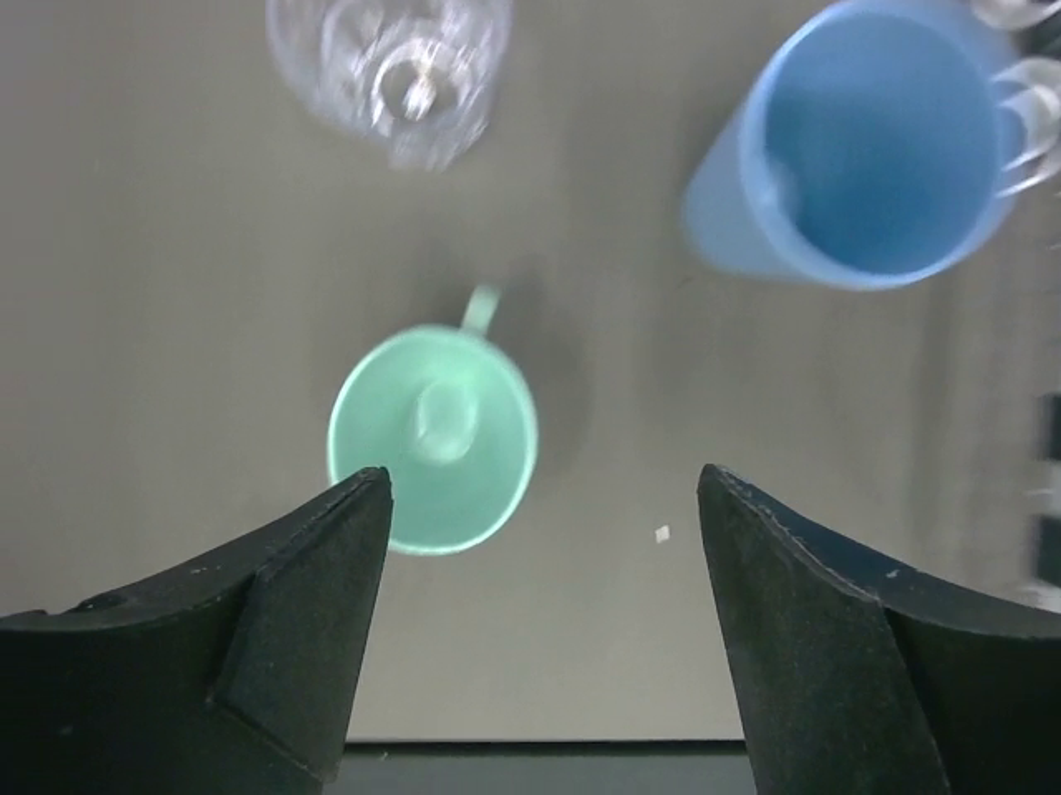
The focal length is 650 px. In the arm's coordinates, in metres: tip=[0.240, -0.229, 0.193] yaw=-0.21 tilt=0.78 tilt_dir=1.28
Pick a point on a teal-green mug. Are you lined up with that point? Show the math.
Teal-green mug: at (435, 439)
Spot straight below the gripper: (523, 418)
Offset right in the picture ≈ -0.042 m
Offset up in the picture ≈ -0.017 m
Picture right, in the arm's axes = (cos(yaw), sin(yaw)) = (cos(-0.21), sin(-0.21)) = (0.978, -0.208)
Picture up, in the arm's axes = (-sin(yaw), cos(yaw)) = (0.208, 0.978)
Move = offset right × picture right + offset up × picture up = -0.042 × (0.978, -0.208) + (-0.017) × (0.208, 0.978) = (-0.045, -0.008) m
New position = tip + move = (0.240, -0.229) + (-0.045, -0.008) = (0.195, -0.237) m
Distance to move = √((-0.045)² + (-0.008)²) = 0.046 m
Lined up (within 0.02 m)? 0.046 ≥ 0.02, so no
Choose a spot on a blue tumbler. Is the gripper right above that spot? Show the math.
Blue tumbler: at (862, 149)
Spot straight below the gripper: (523, 418)
Offset right in the picture ≈ 0.136 m
Offset up in the picture ≈ 0.108 m
Picture right, in the arm's axes = (cos(yaw), sin(yaw)) = (cos(-0.21), sin(-0.21)) = (0.978, -0.208)
Picture up, in the arm's axes = (-sin(yaw), cos(yaw)) = (0.208, 0.978)
Move = offset right × picture right + offset up × picture up = 0.136 × (0.978, -0.208) + 0.108 × (0.208, 0.978) = (0.155, 0.077) m
New position = tip + move = (0.240, -0.229) + (0.155, 0.077) = (0.395, -0.152) m
Distance to move = √(0.155² + 0.077²) = 0.173 m
Lined up (within 0.02 m)? 0.173 ≥ 0.02, so no
